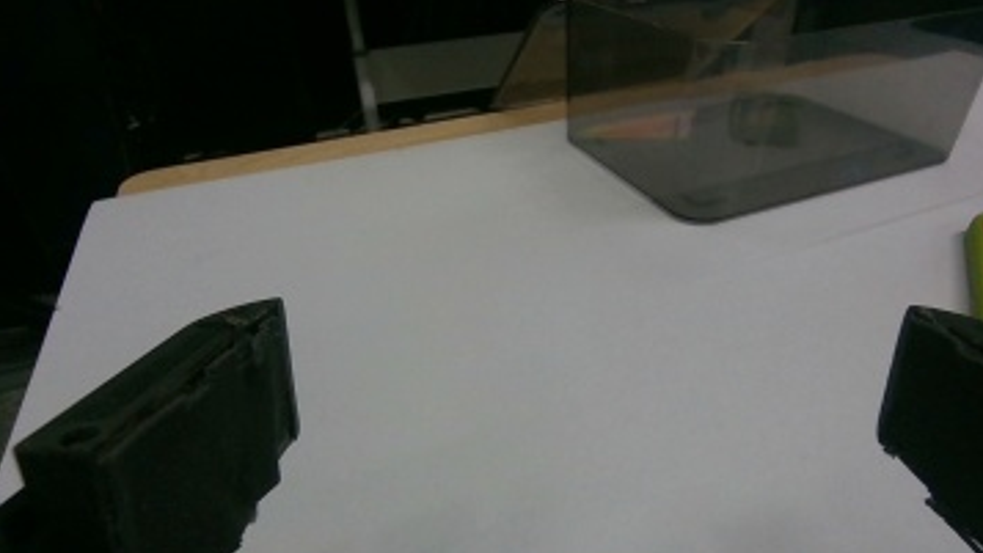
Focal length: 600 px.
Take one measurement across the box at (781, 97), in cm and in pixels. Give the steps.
True size ≈ 25.6 cm
Opposite edges: (568, 97), (973, 97)
Size in the image = 973 - 568 = 405 px
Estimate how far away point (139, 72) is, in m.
1.419
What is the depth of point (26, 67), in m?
1.095
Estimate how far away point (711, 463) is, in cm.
20.6
